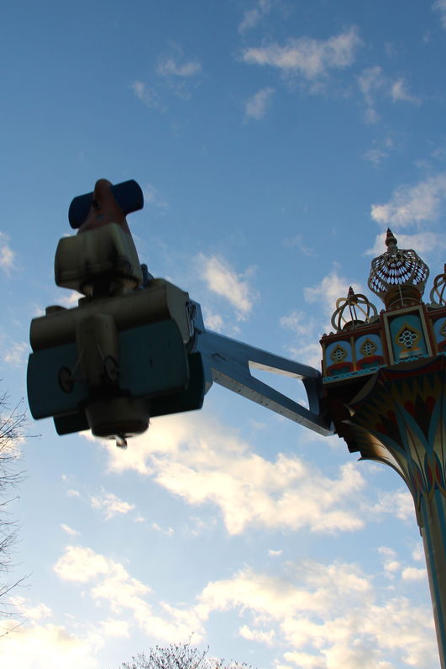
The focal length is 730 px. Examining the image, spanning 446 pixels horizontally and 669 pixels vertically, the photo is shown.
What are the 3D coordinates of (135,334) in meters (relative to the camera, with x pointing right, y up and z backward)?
(-0.24, 0.00, -2.00)

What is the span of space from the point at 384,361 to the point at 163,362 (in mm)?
18480

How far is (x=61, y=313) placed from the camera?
2138 millimetres

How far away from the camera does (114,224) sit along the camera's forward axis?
2.28 meters

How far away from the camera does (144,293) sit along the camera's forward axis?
6.80 feet

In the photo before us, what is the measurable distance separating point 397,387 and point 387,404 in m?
0.55

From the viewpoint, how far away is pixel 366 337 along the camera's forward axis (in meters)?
20.6

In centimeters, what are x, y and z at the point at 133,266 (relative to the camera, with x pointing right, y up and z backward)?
(-27, 21, -225)

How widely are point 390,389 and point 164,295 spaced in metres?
17.8

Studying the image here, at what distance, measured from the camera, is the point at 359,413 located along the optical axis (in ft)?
64.3

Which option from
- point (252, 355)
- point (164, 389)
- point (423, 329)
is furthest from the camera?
point (423, 329)

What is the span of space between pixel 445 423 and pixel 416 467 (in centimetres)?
139

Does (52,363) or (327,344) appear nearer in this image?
(52,363)

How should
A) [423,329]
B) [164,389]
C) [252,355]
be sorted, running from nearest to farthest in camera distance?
1. [164,389]
2. [252,355]
3. [423,329]

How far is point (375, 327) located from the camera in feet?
67.8

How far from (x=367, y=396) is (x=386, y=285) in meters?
5.04

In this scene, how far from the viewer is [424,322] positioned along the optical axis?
20.1 metres

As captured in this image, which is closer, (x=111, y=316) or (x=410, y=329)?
(x=111, y=316)

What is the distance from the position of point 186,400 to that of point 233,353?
14.0 metres

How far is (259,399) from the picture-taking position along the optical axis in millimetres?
17366

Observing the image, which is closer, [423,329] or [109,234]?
[109,234]

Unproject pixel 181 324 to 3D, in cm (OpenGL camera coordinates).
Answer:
(-12, 3, -211)

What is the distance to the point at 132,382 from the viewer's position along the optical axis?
1.95 meters
